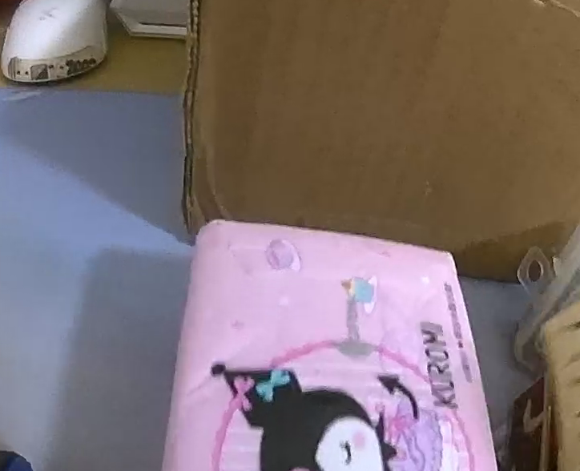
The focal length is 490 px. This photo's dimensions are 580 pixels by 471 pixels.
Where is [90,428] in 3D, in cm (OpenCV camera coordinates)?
(-5.2, 4.9, 11.4)

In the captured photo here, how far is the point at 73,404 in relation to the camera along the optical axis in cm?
11.7

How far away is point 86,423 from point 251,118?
3.59 inches

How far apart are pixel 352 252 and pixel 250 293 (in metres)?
0.027

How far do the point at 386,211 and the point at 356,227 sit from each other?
0.037ft

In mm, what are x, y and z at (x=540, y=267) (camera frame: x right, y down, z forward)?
(87, 8, 157)

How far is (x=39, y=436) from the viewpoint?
109 millimetres

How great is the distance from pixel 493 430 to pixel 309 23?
0.125 m

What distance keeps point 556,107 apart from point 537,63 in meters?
0.016

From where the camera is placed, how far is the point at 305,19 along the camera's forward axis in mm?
106

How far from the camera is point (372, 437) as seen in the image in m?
0.082

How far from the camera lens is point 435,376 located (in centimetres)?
9.4

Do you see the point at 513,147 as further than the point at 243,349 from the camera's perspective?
Yes

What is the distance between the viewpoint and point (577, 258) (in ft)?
0.437

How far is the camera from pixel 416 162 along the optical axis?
5.33 inches

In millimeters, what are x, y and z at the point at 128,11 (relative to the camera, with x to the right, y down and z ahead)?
(-96, -144, 276)

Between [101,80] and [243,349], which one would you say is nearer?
[243,349]

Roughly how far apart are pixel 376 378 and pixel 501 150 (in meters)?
0.079

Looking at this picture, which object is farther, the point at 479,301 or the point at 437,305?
the point at 479,301

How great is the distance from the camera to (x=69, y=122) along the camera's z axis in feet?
0.695

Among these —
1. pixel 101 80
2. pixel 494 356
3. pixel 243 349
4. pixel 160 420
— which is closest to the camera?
pixel 243 349

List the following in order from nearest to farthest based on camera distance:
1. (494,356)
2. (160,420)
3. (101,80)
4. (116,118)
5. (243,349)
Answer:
(243,349) < (160,420) < (494,356) < (116,118) < (101,80)

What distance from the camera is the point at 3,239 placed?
155mm
